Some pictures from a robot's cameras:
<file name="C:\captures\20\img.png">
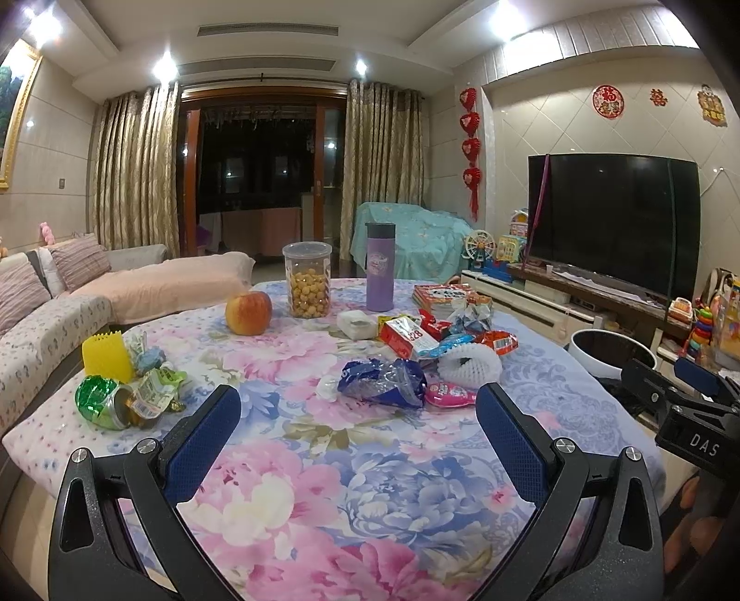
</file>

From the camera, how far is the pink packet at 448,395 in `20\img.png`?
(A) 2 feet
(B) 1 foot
B
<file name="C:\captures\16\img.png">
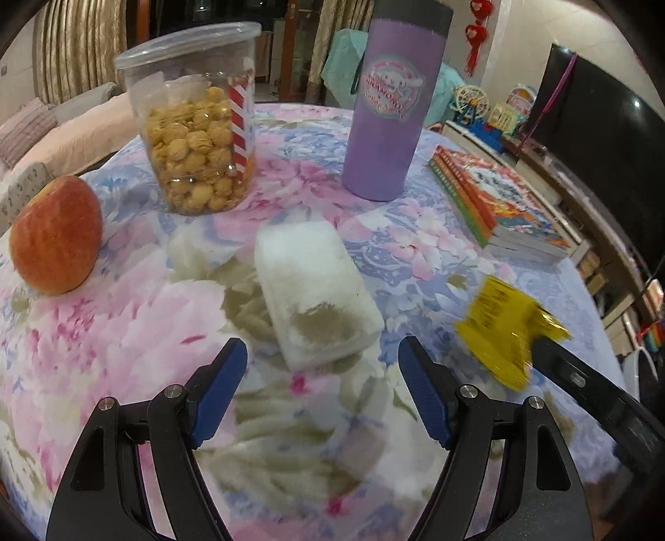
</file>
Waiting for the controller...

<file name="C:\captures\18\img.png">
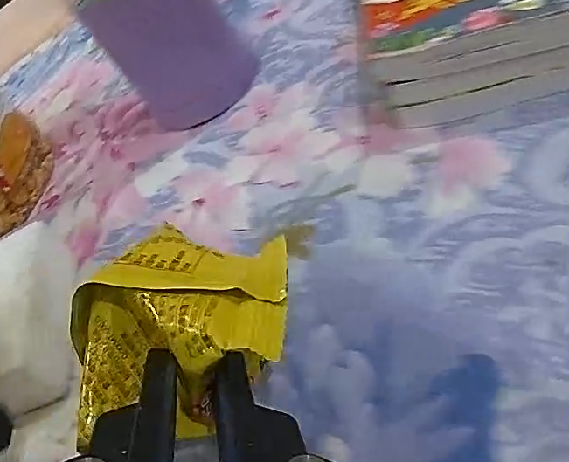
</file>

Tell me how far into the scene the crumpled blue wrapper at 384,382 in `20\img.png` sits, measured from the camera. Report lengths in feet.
1 foot
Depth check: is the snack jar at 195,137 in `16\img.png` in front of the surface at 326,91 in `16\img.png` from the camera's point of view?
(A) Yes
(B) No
A
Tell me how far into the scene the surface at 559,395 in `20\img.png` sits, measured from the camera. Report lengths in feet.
1 foot
